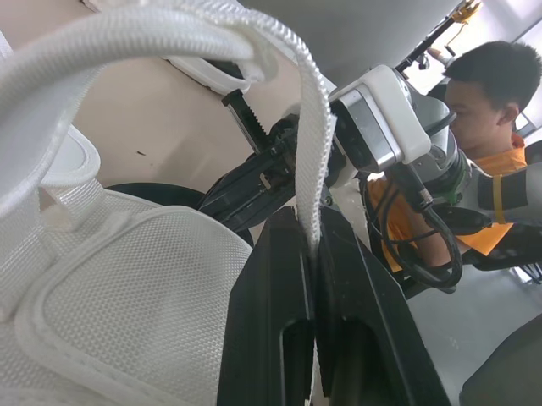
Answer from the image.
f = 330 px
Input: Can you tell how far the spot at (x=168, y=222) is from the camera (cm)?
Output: 12.8
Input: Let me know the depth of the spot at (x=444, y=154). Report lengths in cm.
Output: 26.6
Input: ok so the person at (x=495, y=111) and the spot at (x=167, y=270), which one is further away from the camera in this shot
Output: person at (x=495, y=111)
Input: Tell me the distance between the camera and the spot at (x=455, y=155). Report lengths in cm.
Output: 28.3
